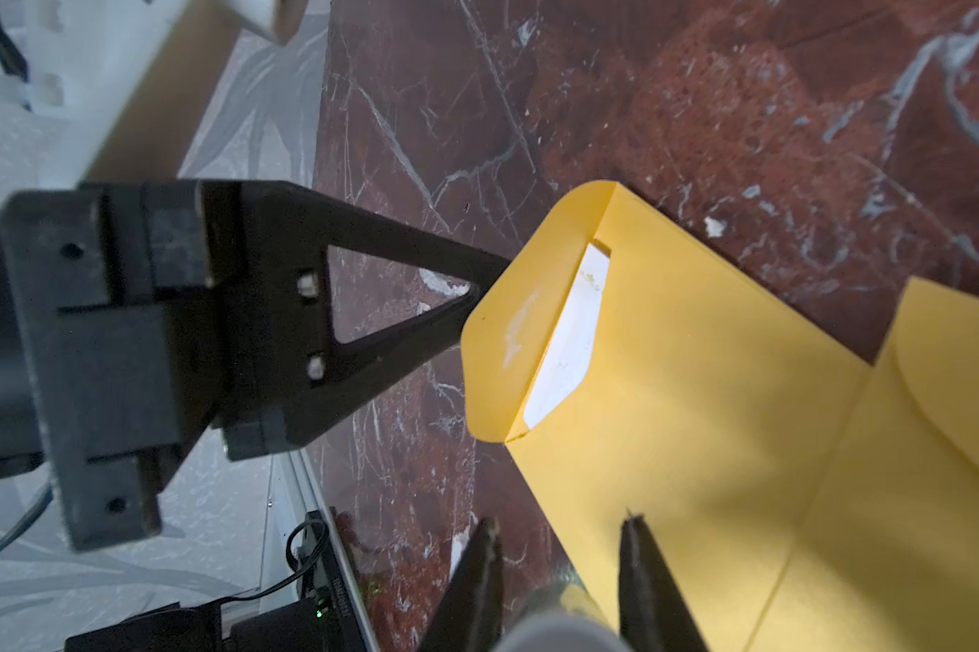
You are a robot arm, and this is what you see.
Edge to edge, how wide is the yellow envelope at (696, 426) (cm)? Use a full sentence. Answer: The true width of the yellow envelope at (696, 426) is 10.4 cm.
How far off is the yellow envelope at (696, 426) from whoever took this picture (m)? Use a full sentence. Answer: The yellow envelope at (696, 426) has a depth from the camera of 0.124 m.
